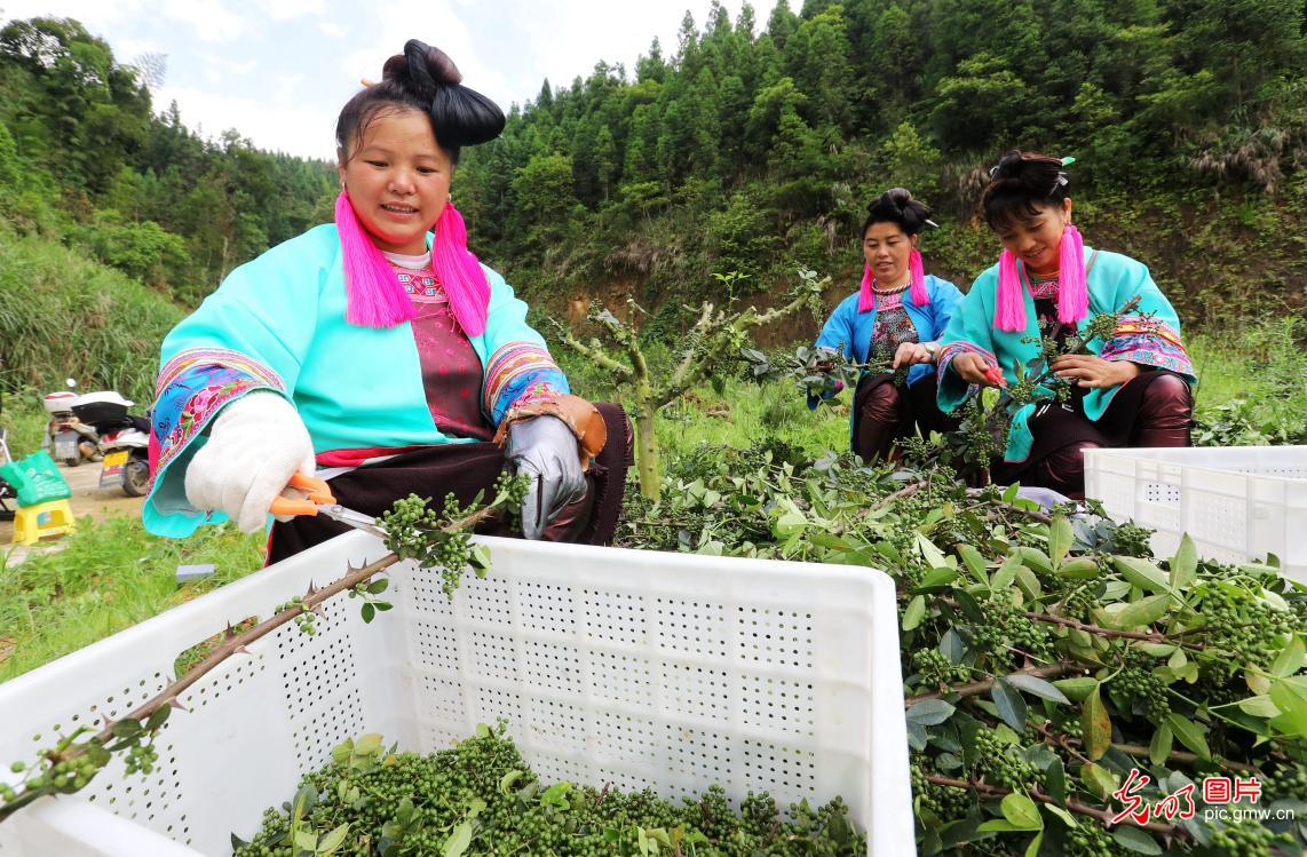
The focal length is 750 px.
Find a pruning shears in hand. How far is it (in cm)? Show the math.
Location: (322, 505)
Edges: (278, 497), (385, 531)
Size in pixels = √((385 - 278)² + (531 - 497)²) = 112 px
Physical size ≈ 12.8 cm
Depth = focal length × physical size / size in pixels = 750 × 12.8 / 112 = 85.7 cm
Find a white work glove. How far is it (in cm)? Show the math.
Location: (248, 459)
Edges: (212, 509), (288, 403)
Size in pixels = √((288 - 212)² + (509 - 403)²) = 130 px
Physical size ≈ 15.4 cm
Depth = focal length × physical size / size in pixels = 750 × 15.4 / 130 = 88.8 cm
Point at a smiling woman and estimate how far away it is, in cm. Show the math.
Location: (379, 352)
Edges: (269, 556), (500, 113)
Size in pixels = √((500 - 269)² + (556 - 113)²) = 500 px
Physical size ≈ 78.9 cm
Depth = focal length × physical size / size in pixels = 750 × 78.9 / 500 = 118.4 cm
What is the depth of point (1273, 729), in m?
0.759
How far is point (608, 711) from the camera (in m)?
0.918
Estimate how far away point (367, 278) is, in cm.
120.5
